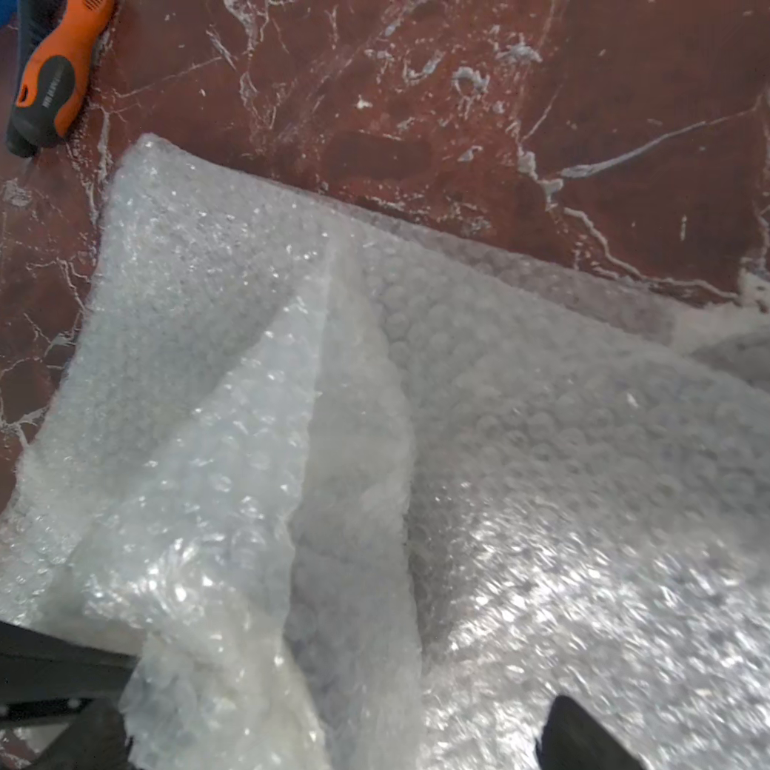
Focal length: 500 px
Fingertips to the bubble wrap at (680, 553), what's the distance? In inches, please. Roughly is fine.

5 inches

